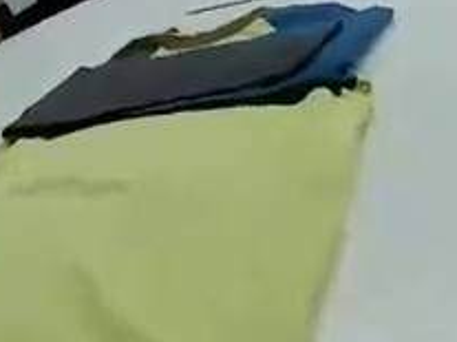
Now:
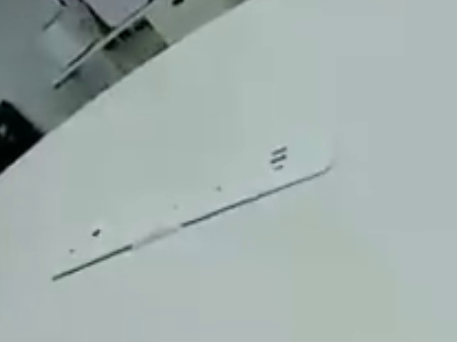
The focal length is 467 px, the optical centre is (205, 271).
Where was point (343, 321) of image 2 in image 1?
[415, 9]
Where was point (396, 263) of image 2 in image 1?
[445, 0]
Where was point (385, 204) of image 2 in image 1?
out of view
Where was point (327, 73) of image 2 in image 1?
out of view
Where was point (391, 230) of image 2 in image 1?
out of view
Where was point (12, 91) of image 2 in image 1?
out of view
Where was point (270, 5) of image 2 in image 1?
out of view
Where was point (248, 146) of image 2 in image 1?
out of view
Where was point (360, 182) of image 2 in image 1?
out of view
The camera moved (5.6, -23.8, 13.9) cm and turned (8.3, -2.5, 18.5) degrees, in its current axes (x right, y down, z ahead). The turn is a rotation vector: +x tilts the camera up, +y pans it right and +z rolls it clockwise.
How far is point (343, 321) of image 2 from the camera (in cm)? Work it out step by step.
Match in image 1: (415, 9)
Lens distortion: too large to triangulate
Estimated depth ≈ 19.9 cm
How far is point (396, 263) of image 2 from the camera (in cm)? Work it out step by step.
Match in image 1: (445, 0)
Lens distortion: too large to triangulate
Estimated depth ≈ 20.0 cm
